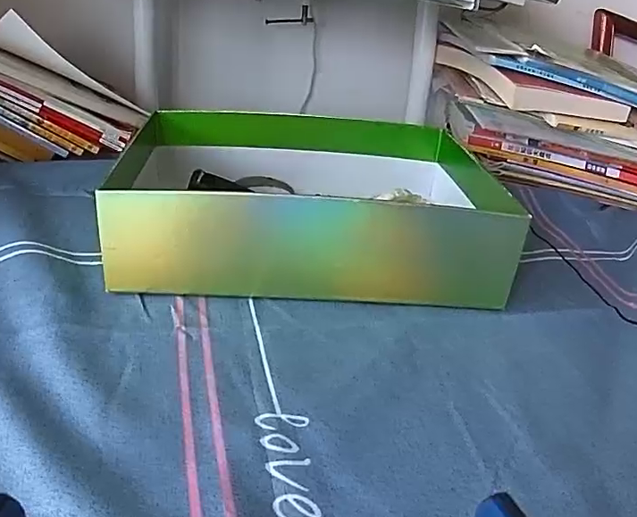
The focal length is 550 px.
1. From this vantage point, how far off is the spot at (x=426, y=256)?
about 34.7 centimeters
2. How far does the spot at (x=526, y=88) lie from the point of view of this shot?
about 51.9 centimeters
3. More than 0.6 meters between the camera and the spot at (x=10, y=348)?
no
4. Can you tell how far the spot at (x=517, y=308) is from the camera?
about 38.1 centimeters
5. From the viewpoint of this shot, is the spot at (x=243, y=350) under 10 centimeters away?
no
